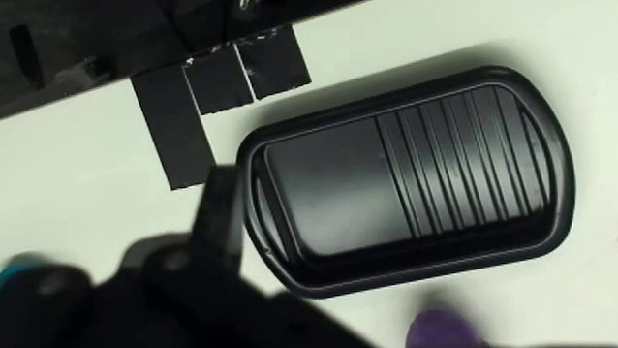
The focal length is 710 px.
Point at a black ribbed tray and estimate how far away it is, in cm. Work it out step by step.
Pixel: (409, 178)
Endpoints: (388, 93), (424, 278)
Span in the image = sqrt((424 - 388)^2 + (278 - 93)^2) = 188 px
Physical span ≈ 15.2 cm
Distance = focal length * physical span / span in the image = 710 * 15.2 / 188 = 57.4 cm
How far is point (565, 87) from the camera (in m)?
0.527
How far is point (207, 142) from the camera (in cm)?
61.6
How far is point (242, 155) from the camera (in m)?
0.585
